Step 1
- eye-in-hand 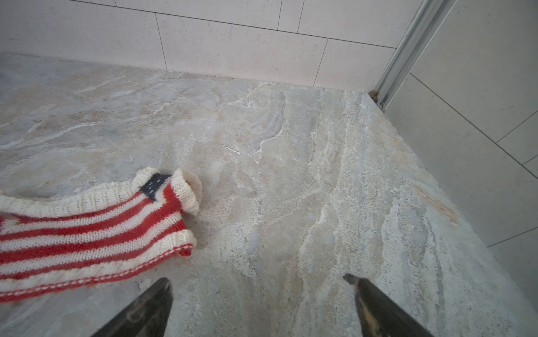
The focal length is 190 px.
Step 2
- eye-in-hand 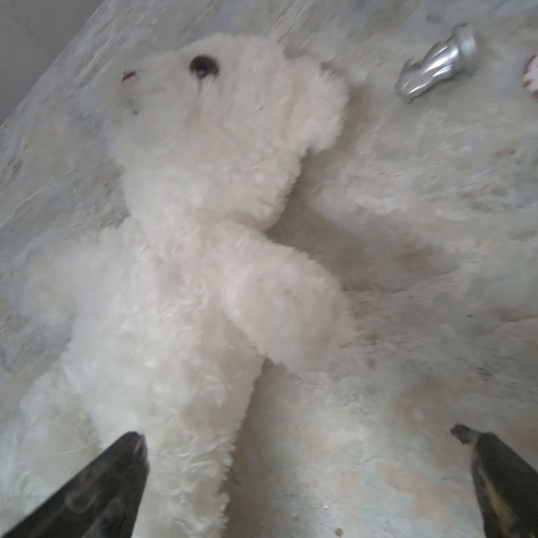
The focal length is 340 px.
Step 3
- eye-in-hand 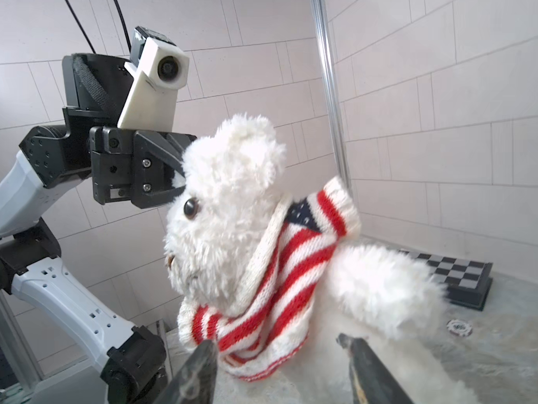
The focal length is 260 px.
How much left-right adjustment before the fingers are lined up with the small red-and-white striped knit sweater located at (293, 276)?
1.1 cm right
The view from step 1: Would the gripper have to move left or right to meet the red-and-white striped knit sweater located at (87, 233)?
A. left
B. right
A
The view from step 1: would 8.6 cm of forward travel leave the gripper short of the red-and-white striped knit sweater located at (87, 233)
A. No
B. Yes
A
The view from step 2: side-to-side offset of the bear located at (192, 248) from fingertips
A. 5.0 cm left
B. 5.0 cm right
A
